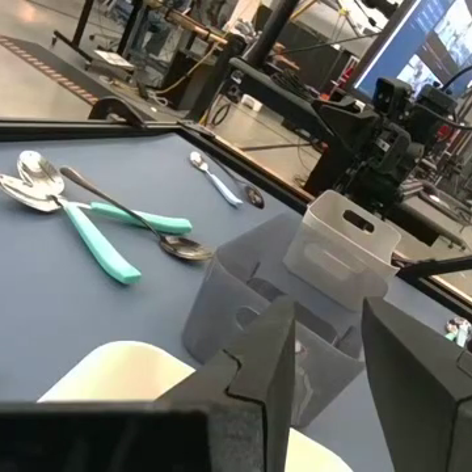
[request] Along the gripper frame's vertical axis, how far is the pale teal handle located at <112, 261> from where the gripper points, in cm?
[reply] 8.4 centimeters down
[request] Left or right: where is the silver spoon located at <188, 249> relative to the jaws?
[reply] Left
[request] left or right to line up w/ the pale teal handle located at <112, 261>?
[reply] Left
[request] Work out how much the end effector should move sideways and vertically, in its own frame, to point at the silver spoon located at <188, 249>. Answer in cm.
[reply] 12.3 centimeters left, then 10.9 centimeters down
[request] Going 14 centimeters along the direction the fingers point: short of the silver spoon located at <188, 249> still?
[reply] Yes
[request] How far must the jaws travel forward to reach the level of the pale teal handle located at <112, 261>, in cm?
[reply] 23.3 centimeters
